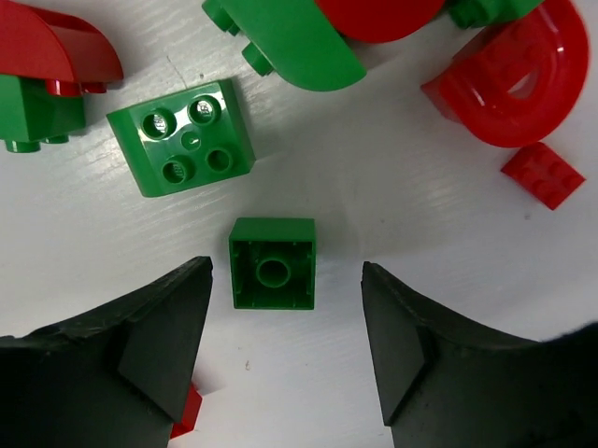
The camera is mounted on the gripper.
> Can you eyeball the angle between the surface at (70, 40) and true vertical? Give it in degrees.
5
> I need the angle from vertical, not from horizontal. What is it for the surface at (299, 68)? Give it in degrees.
85
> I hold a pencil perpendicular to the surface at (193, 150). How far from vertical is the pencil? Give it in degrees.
3
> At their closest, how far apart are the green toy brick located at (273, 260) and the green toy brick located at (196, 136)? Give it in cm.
2
